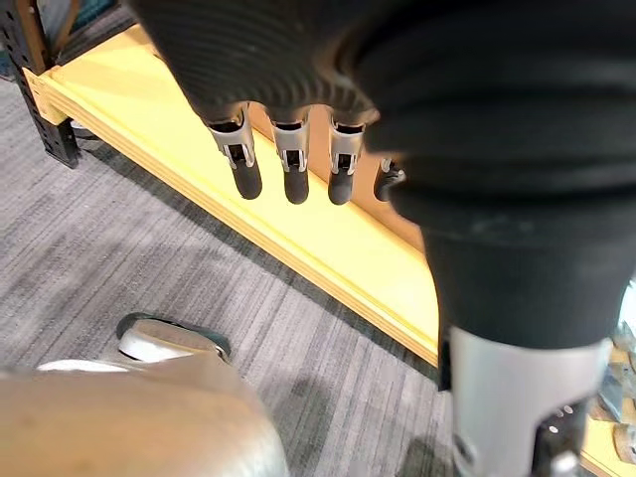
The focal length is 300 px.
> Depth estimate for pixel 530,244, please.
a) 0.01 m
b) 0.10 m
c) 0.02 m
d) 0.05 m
d)
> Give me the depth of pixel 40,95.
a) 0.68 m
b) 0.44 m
b)
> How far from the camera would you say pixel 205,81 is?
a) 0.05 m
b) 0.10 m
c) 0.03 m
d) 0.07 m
d)
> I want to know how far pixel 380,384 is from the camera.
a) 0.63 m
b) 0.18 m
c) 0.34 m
a)
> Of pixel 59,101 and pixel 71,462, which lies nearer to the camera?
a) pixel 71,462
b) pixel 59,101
a)
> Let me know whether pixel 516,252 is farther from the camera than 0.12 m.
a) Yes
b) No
b)
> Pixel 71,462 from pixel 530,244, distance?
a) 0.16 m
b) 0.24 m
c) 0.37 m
a)
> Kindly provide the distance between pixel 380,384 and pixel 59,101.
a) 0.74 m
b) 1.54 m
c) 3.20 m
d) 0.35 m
a)
